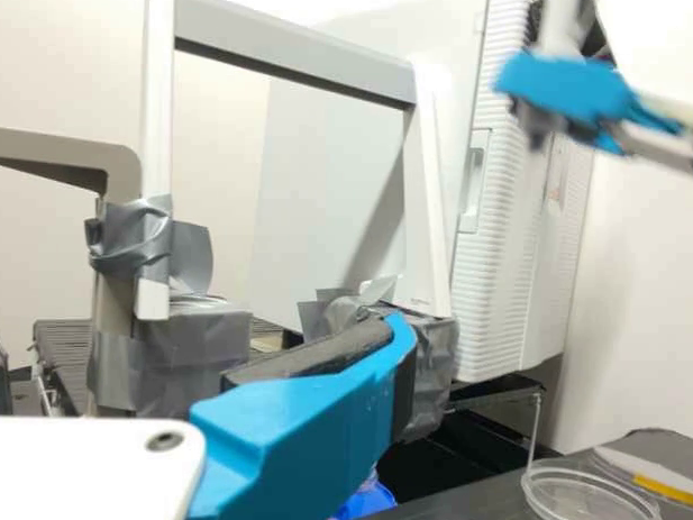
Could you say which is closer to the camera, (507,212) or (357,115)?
(507,212)

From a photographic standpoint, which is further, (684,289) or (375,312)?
(684,289)

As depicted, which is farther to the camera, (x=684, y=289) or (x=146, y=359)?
(x=684, y=289)

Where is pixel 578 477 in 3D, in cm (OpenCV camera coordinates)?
(19.6, 18.5, 41.9)

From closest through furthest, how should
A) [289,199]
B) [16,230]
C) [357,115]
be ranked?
[357,115] < [289,199] < [16,230]

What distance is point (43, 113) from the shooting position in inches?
33.01

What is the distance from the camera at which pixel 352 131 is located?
0.638 metres

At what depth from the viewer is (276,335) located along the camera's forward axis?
0.863 m

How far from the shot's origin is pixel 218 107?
105.0 centimetres

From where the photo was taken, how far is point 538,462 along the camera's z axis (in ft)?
1.371

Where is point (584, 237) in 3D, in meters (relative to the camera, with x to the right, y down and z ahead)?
(0.370, -0.035, 0.771)

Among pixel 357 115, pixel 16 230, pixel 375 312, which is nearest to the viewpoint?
pixel 375 312

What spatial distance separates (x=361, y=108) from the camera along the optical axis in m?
0.627

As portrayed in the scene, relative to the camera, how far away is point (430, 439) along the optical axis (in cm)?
85.2

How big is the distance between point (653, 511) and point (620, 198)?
49.6cm

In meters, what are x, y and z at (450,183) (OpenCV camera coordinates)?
(0.116, -0.085, 0.547)

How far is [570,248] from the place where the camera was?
2.384ft

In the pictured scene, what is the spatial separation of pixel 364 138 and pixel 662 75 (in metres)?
0.416

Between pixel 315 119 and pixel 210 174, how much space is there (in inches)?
17.37

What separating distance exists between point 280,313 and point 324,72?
36.8 cm

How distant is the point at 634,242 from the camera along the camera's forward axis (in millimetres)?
718

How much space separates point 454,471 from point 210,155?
775mm

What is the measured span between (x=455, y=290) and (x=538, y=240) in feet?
0.489
